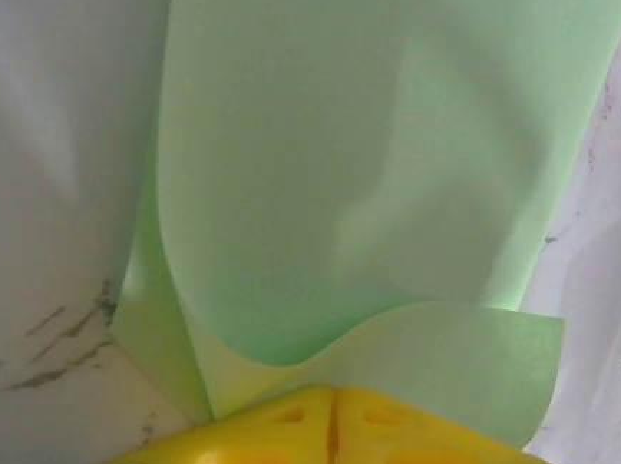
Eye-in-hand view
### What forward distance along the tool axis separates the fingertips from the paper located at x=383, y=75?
0.3 in along the approach axis.

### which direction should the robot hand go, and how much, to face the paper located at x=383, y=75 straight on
About 0.2 in to the right and 2.2 in up.

